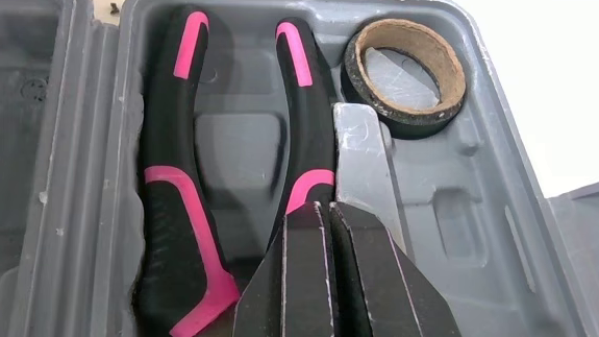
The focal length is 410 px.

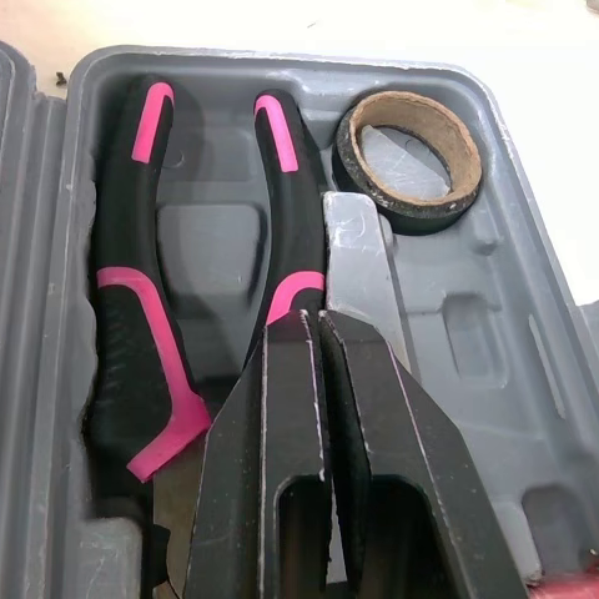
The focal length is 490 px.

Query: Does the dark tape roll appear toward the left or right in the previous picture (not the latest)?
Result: Right.
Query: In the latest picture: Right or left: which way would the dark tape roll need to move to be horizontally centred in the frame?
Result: Left.
